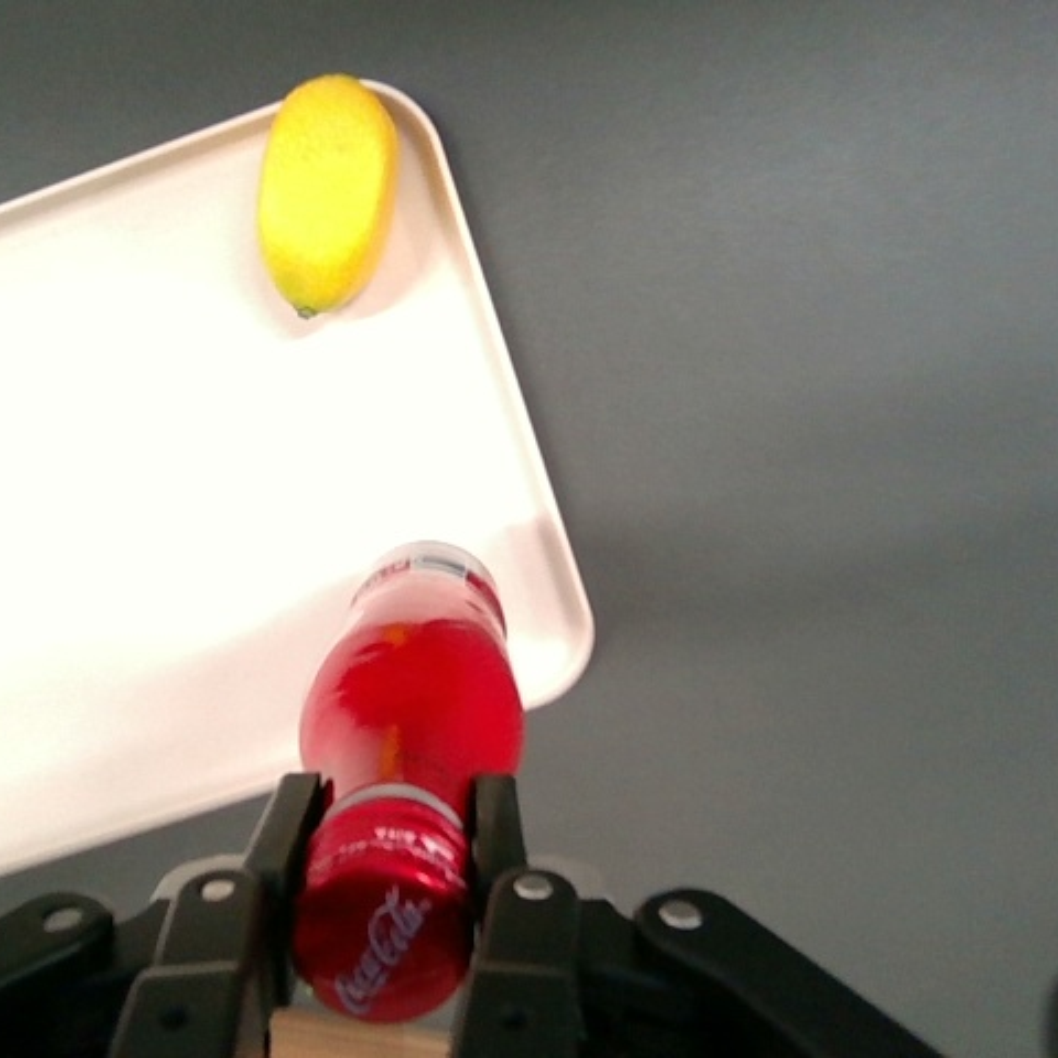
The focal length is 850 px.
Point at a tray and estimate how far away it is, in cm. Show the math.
Location: (65, 497)
Edge pixels: (11, 204), (202, 810)
Size in the image = sqrt((202 - 11)^2 + (810 - 204)^2) = 635 px
True size: about 26.5 cm
Distance = focal length * true size / size in the image = 850 * 26.5 / 635 = 35.5 cm
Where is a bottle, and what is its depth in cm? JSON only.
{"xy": [413, 710], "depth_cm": 16.3}
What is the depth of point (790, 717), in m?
0.376
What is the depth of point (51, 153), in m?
0.330
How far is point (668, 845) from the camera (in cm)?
38.6
